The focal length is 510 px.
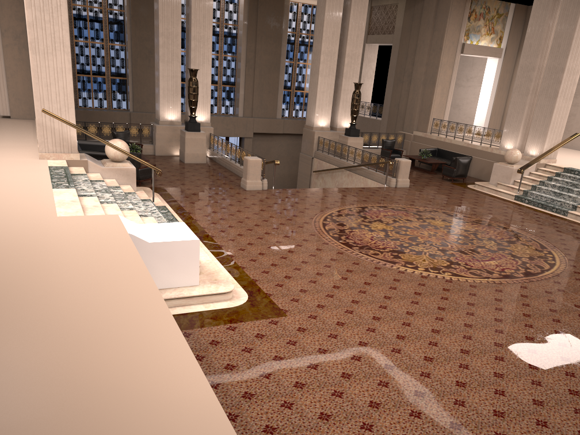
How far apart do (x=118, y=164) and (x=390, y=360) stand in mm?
7550

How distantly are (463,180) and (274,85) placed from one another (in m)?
11.9

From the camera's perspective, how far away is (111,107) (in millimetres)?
23399

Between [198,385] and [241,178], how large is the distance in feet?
34.9

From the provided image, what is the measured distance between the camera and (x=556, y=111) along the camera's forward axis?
15925 millimetres

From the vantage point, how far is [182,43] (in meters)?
24.0

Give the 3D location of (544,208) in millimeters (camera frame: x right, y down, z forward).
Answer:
(7134, -237, 14338)

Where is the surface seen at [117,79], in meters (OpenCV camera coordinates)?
(-7.61, -6.05, 23.24)

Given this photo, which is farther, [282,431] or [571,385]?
[571,385]

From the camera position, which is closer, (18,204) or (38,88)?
(18,204)

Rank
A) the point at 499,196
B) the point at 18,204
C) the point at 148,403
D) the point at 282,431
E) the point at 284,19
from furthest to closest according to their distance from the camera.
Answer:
the point at 284,19
the point at 499,196
the point at 18,204
the point at 282,431
the point at 148,403

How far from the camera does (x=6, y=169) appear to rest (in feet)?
29.7

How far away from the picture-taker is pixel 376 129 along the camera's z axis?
80.7ft

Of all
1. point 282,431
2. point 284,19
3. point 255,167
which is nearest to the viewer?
point 282,431

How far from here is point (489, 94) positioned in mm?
23158

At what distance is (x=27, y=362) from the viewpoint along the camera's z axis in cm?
343

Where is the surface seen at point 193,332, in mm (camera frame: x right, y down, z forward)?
(-1160, 1376, 5945)

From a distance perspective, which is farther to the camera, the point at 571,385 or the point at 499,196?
the point at 499,196

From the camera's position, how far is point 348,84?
19.9m

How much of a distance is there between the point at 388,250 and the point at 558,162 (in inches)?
403

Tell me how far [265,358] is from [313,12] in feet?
78.2

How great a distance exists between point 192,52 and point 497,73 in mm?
13508

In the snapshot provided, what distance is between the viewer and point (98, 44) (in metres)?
22.6
